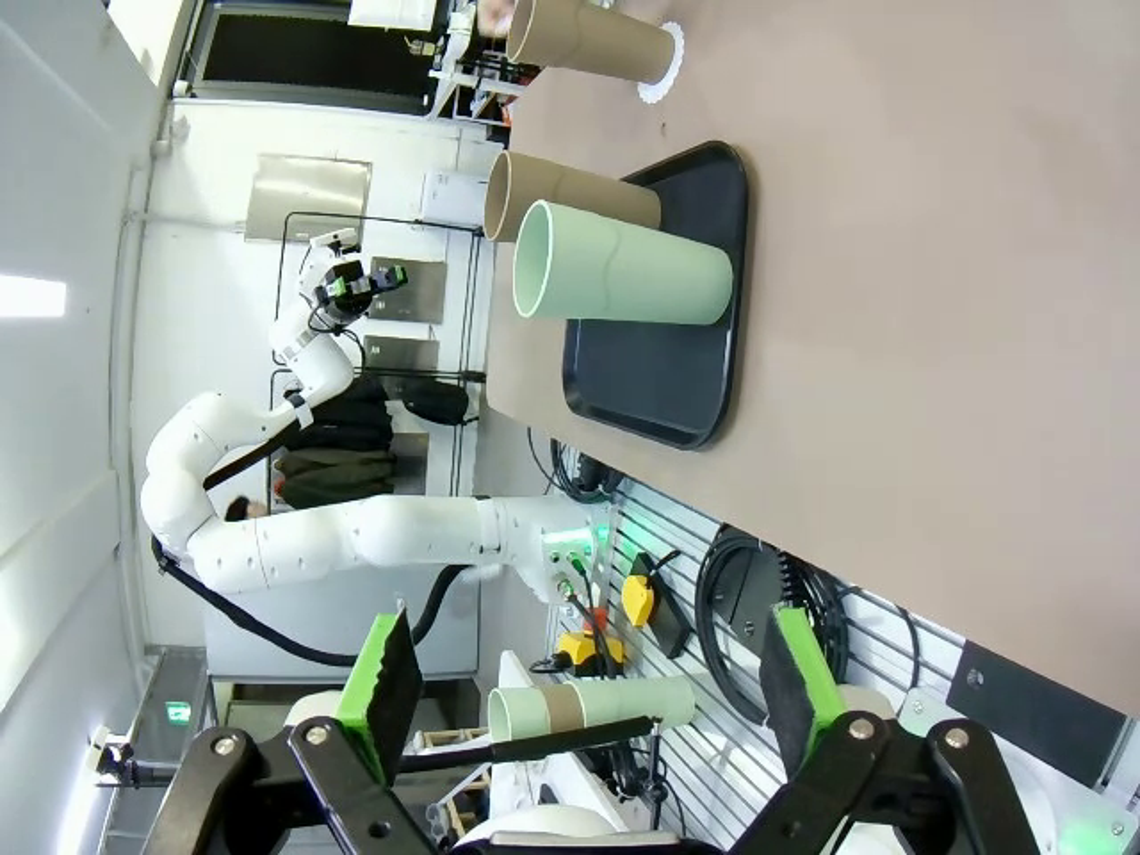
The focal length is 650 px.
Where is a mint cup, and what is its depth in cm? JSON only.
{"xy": [583, 266], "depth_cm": 43.4}
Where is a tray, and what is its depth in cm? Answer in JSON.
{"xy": [654, 382], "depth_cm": 61.0}
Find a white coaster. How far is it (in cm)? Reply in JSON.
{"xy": [651, 93], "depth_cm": 61.9}
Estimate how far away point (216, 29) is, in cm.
347.9
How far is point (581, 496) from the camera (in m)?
1.024
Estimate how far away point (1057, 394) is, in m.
0.245
